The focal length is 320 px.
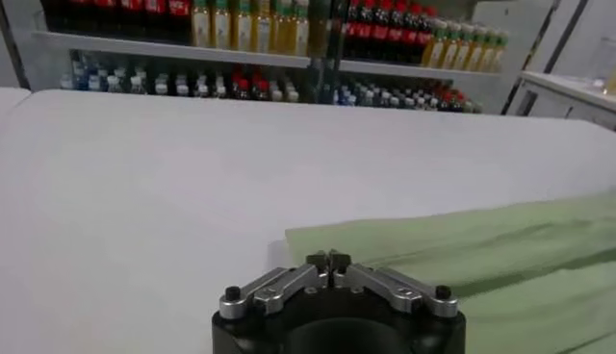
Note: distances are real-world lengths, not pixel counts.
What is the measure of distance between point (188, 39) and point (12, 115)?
0.846 metres

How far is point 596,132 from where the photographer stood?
0.769 meters

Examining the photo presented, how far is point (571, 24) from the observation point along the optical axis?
228.8 centimetres

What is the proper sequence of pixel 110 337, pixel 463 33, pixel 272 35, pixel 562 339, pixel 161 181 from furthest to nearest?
pixel 463 33
pixel 272 35
pixel 161 181
pixel 562 339
pixel 110 337

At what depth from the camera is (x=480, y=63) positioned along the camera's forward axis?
4.918 ft

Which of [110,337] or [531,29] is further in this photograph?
[531,29]

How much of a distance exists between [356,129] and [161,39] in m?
0.900

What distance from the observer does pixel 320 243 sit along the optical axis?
298 millimetres

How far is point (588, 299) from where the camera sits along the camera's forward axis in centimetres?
29.9

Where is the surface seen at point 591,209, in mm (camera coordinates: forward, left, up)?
(447, -402, -38)

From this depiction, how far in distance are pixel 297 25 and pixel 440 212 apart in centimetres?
104.4

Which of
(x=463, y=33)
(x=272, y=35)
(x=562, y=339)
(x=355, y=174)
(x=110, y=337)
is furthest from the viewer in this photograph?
(x=463, y=33)

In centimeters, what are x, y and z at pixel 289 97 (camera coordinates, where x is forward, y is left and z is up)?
(132.0, 7.9, 35.0)

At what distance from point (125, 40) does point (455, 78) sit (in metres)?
1.365

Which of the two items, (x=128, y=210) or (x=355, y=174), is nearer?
(x=128, y=210)

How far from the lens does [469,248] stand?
330 millimetres

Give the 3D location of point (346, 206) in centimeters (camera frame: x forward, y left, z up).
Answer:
(35.9, -4.4, -2.7)

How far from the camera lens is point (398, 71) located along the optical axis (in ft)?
4.533

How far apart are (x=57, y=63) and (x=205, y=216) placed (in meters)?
1.183

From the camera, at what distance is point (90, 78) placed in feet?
3.690

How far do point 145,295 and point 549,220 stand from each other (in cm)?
45.7

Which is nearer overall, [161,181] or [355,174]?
[161,181]

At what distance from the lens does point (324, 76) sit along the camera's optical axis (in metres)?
1.211
